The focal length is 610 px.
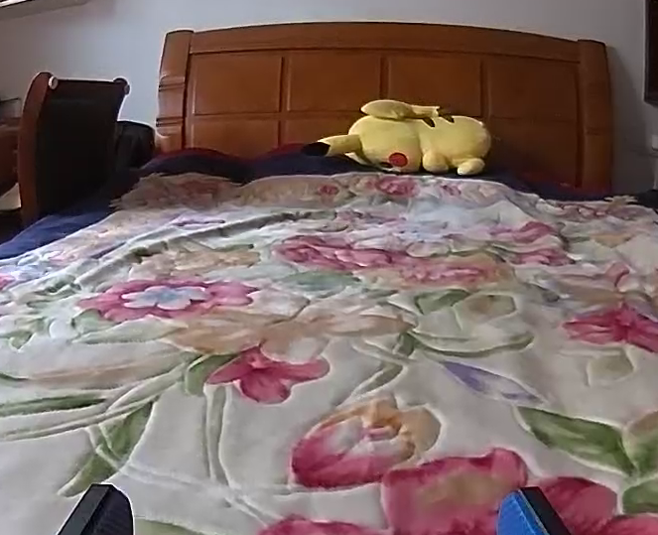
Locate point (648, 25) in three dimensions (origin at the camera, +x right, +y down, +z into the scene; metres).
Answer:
(1.007, -0.791, 1.647)

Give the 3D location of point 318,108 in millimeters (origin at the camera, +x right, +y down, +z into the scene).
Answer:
(-31, -476, 1795)

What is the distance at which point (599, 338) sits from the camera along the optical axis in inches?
23.34

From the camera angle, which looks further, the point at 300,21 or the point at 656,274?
the point at 300,21

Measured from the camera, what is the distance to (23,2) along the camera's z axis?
5.799 ft

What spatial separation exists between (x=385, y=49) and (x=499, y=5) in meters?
0.40

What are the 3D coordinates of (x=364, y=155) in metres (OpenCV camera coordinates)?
(0.094, -0.297, 1.602)

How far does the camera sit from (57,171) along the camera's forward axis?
1315 millimetres

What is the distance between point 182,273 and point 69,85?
73.8 centimetres

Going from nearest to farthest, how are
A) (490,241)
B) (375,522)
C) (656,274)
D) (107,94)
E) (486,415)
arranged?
(375,522)
(486,415)
(656,274)
(490,241)
(107,94)

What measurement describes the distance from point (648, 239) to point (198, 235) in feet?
2.60

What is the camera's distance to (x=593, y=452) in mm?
388

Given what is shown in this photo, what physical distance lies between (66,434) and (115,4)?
1.90 metres

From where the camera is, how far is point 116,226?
46.58 inches

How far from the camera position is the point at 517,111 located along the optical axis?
172.8cm

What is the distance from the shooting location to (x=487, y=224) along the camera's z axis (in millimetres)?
1262

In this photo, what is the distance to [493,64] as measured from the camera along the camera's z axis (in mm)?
1732

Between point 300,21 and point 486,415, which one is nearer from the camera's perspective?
point 486,415

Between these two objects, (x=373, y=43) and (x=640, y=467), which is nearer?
(x=640, y=467)

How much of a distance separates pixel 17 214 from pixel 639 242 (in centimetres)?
149.1

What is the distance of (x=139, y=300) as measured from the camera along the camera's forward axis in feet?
2.39

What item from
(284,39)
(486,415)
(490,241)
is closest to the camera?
(486,415)

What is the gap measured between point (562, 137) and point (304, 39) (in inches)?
32.62
